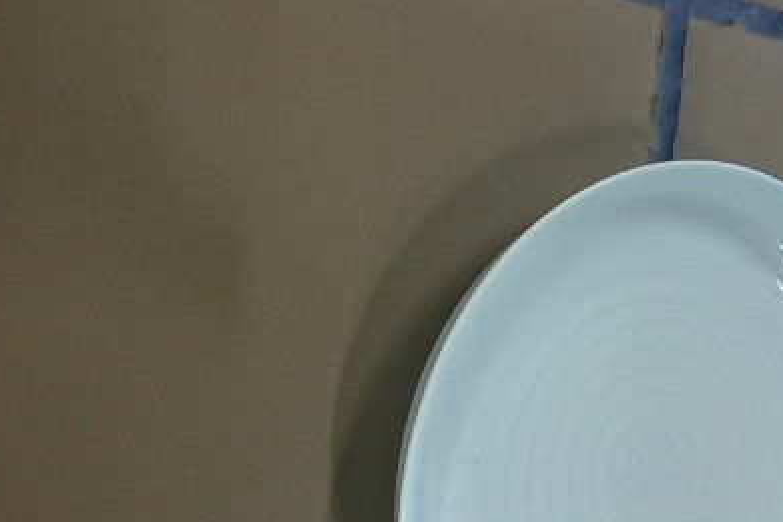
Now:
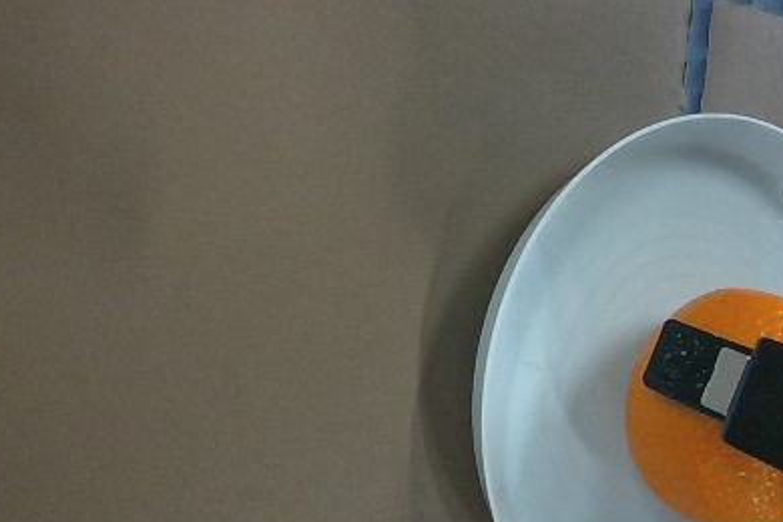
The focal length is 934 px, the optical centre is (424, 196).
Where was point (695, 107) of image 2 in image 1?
[666, 149]
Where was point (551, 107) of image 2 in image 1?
[491, 154]
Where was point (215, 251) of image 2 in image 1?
[73, 345]
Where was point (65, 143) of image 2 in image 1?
out of view
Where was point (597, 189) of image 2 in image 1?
[545, 252]
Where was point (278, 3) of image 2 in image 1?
[148, 45]
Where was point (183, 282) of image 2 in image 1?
[32, 383]
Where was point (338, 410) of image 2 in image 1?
out of view
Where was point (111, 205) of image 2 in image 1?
out of view
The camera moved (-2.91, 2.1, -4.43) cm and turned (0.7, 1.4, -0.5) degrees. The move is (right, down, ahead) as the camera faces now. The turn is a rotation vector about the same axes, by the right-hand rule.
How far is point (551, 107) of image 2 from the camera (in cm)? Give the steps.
Same point in image 1: (491, 154)
Lens distortion: small
With the camera's turn undone = (491, 154) rotated by (-0.7, -1.4, 0.5) degrees = (468, 166)
Disparity in x = 468 - 551 = -83 px
Pixels from centre = 468 - 424 = 44 px
Depth = (focal length * move right - pixels from centre * move ahead) / disparity = (934 * (-2.91) - 44 * (-4.43)) / (-83) = (-2717.94 - (-194.92)) / (-83) = -2523.02 / (-83) = 30.4 cm
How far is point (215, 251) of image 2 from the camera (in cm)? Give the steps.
Same point in image 1: (73, 345)
Lens distortion: small
With the camera's turn undone = (73, 345) rotated by (-0.7, -1.4, 0.5) degrees = (45, 355)
Disparity in x = 45 - 215 = -170 px
Pixels from centre = 45 - 424 = -379 px
Depth = (focal length * move right - pixels from centre * move ahead) / disparity = (934 * (-2.91) - (-379) * (-4.43)) / (-170) = (-2717.94 - 1678.97) / (-170) = -4396.91 / (-170) = 25.9 cm
